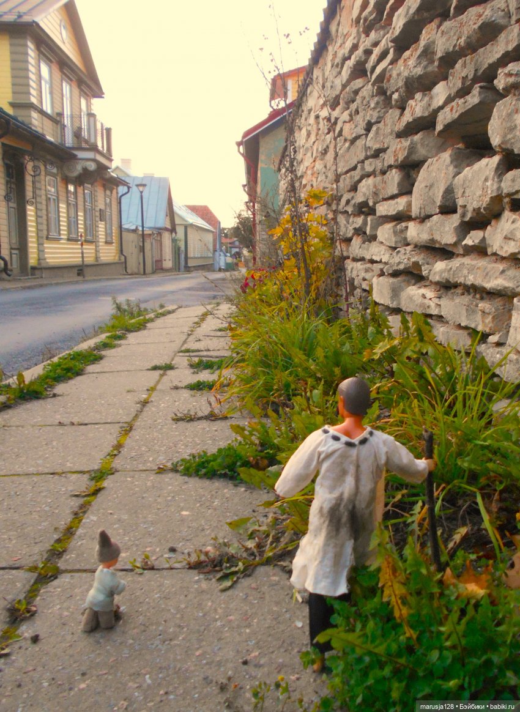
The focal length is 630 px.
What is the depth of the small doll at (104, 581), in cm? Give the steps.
Opposite edges: (104, 530), (87, 632)
Real size ≈ 27.3 cm
Apparent size = √((104 − 87)² + (632 − 530)²) = 103 px
Depth = focal length × real size / apparent size = 630 × 27.3 / 103 = 167.0 cm
